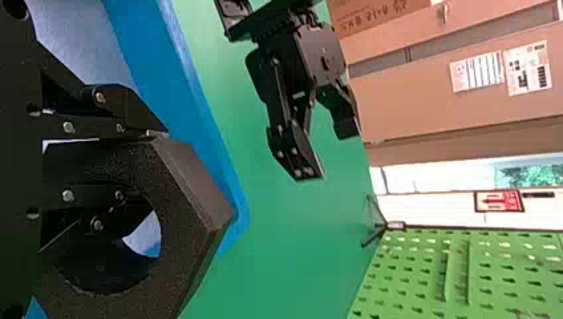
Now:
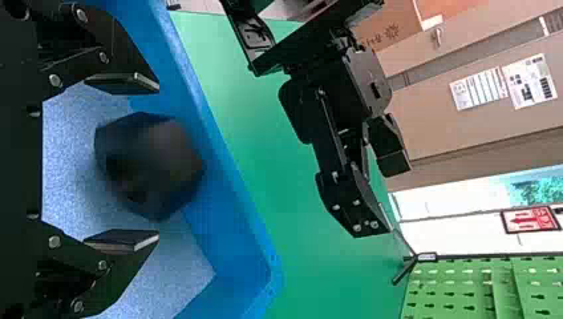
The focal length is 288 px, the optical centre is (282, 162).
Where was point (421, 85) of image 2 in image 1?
[421, 63]
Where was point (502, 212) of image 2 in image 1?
[476, 192]
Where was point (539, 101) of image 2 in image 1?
[534, 90]
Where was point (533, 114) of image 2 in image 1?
[526, 102]
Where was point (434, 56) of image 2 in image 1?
[439, 33]
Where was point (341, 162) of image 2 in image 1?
[285, 118]
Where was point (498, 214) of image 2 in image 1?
[472, 194]
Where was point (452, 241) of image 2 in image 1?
[425, 215]
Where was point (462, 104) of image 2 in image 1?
[459, 85]
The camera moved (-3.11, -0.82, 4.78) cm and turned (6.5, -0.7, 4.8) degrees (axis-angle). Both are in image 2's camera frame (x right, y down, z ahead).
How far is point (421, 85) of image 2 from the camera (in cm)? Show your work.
In image 1: (421, 63)
Lens distortion: small
Corrected for the turn = (421, 63) rotated by (-6.5, 0.7, -4.8) degrees = (413, 87)
Shift in x = 413 - 421 = -8 px, too small to triangulate
Depth ~ 213.8 cm
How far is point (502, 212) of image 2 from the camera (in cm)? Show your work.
In image 1: (476, 192)
Lens distortion: small
Corrected for the turn = (476, 192) rotated by (-6.5, 0.7, -4.8) degrees = (487, 209)
Shift in x = 487 - 502 = -15 px
Pixels from centre = 487 - 282 = 205 px
Depth = (focal length * move right - pixels from centre * move ahead) / shift = (288 * (-3.11) - 205 * 4.78) / (-15) = (-895.68 - 979.9) / (-15) = -1875.58 / (-15) = 125.0 cm
